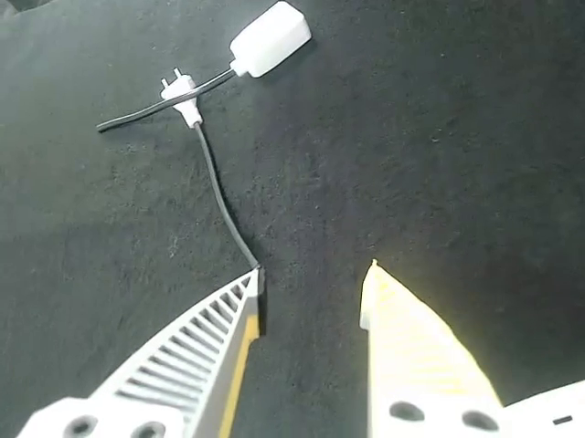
<question>Please compute the straight-line distance between the surface at (487,218) and the surface at (520,210).</question>
<answer>Close to 1.4 centimeters.</answer>
<question>Order the surface at (135,21) and the surface at (537,16) by distance to the camera: which is closest?</question>
<answer>The surface at (537,16) is nearer.</answer>
<question>Which is nearer to the camera, would you say: the surface at (409,95) or the surface at (520,210)?</question>
<answer>The surface at (520,210), by the look of it.</answer>
<question>What distance is the surface at (579,172) from the camera at?</question>
<answer>Maybe 19.1 centimeters.</answer>
<question>Camera distance of the surface at (487,218)?</question>
<answer>Roughly 19.7 centimeters.</answer>
<question>distance from camera to the surface at (493,334)?</question>
<answer>About 17.7 centimeters.</answer>
